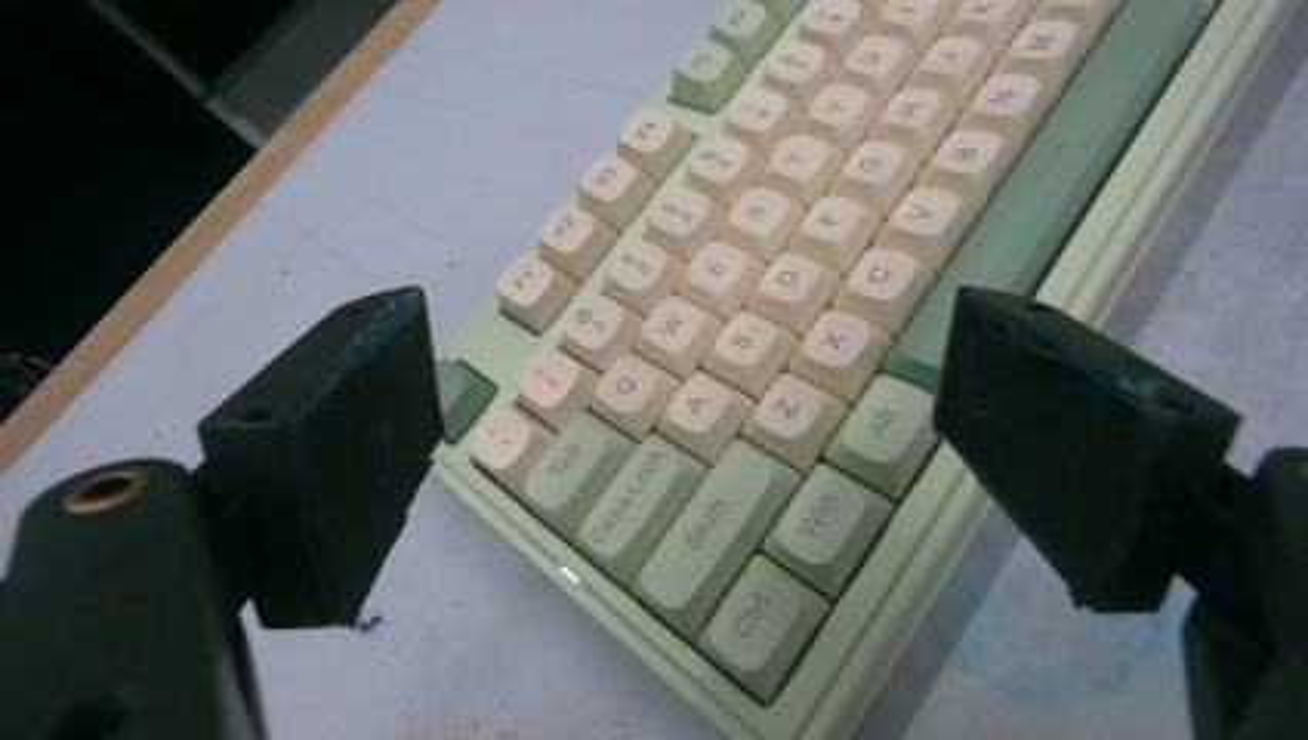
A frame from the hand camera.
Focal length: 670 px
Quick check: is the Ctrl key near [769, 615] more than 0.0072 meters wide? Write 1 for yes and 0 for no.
1

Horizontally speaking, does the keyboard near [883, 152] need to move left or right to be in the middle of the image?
Left

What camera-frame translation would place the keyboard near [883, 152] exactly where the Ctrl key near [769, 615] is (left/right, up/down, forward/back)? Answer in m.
Left: 0.035 meters, down: 0.101 meters and back: 0.040 meters

